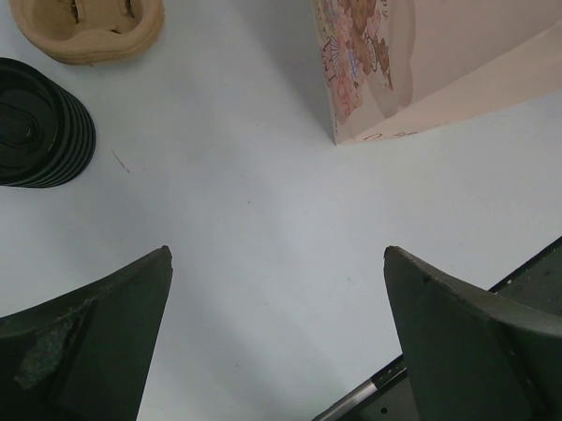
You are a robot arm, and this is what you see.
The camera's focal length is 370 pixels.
Query: Identify the one closer to the camera: the spot at pixel [451, 135] or the spot at pixel [161, 257].
Result: the spot at pixel [161, 257]
Query: How much deeper does the spot at pixel [306, 150] sit in the image than the spot at pixel [503, 65]? A rough figure will do.
Result: approximately 22cm
Query: which is deeper the spot at pixel [218, 33] or the spot at pixel [1, 80]
Result: the spot at pixel [218, 33]
Query: Give me the range from the camera to the spot at pixel [437, 30]. A rough figure will do.
Result: approximately 14cm
Query: Could you tell me how far apart the spot at pixel [306, 150] and the spot at pixel [451, 135] really are? A rough figure will do.
Result: approximately 15cm
